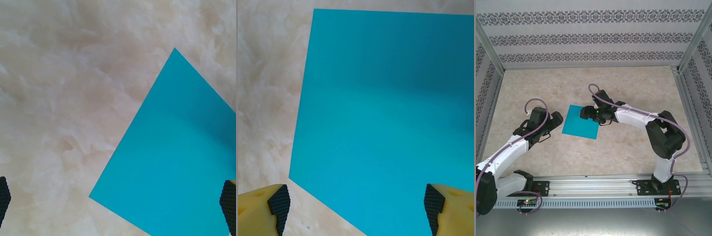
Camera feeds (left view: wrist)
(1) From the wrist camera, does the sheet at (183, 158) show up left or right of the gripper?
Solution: Going by the photo, right.
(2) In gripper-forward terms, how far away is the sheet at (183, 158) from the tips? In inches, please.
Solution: 5.0 in or so.
